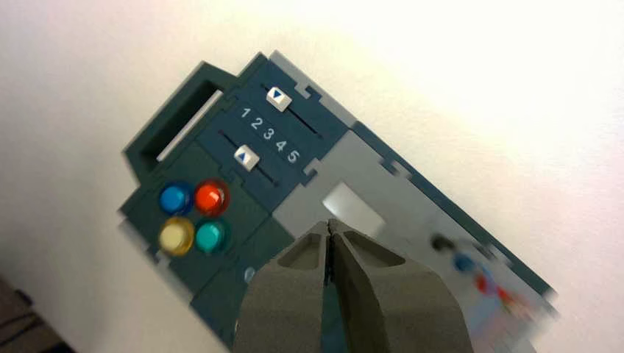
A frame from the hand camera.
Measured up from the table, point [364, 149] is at 3 inches.
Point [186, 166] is 3 inches above the table.
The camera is 14 inches above the table.
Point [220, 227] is 4 inches above the table.
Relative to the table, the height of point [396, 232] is 3 inches.
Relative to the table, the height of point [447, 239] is 3 inches.
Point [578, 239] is 0 inches above the table.
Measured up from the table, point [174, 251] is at 3 inches.
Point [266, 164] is 3 inches above the table.
